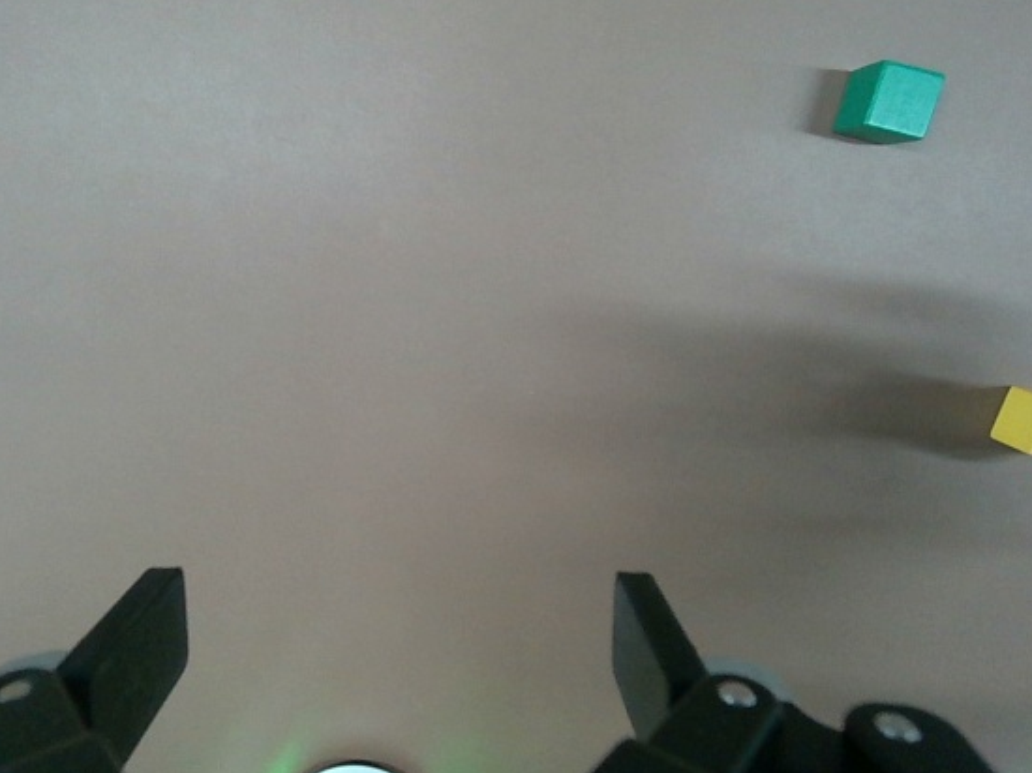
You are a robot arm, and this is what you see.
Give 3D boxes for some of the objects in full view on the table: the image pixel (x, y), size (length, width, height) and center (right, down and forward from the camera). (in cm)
green cube: [884, 102], [5.9, 5.8, 4.8], [28.5, -22.0, 58.6] cm

